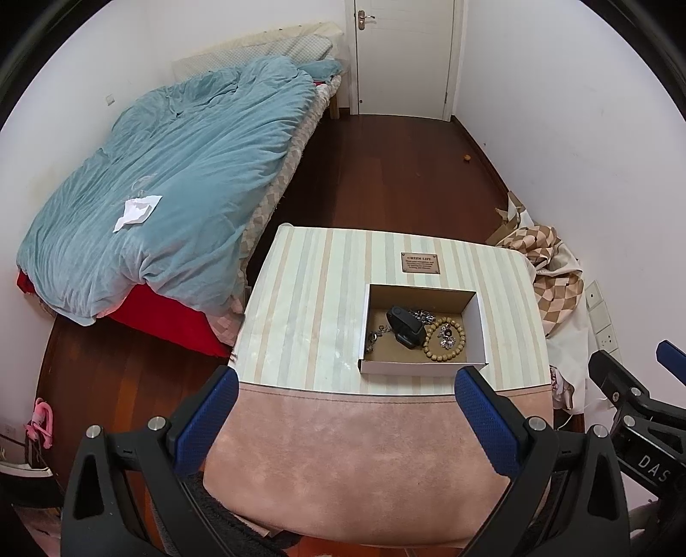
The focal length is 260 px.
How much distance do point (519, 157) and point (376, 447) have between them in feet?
4.870

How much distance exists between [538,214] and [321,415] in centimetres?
126.7

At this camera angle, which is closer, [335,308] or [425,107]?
[335,308]

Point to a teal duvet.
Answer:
(172,170)

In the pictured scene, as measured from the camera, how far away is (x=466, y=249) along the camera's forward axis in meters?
0.517

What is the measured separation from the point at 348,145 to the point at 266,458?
72.93 inches

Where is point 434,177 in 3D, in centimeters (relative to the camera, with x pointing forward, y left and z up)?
(141.6, -53.7, 68.1)

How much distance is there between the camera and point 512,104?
0.959m

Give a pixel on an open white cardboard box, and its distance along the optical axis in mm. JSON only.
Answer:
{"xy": [480, 325], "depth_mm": 350}

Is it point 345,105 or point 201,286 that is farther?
point 345,105

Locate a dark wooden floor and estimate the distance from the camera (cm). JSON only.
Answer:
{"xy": [386, 170], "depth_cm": 145.3}

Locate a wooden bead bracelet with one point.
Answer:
(443, 338)

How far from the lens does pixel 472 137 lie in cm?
161.6

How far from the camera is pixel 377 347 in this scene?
0.411m

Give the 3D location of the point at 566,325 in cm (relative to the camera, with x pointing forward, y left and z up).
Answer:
(67.3, -77.7, -12.1)

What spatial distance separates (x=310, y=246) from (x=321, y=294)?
4.76 inches

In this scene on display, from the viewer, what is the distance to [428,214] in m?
1.231

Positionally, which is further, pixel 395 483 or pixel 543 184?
pixel 543 184

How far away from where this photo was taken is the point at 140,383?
79.9cm

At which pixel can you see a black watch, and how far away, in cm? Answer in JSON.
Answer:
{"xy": [404, 327], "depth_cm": 38.6}

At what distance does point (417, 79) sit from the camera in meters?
1.650

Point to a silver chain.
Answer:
(423, 316)

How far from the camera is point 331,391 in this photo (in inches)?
14.84
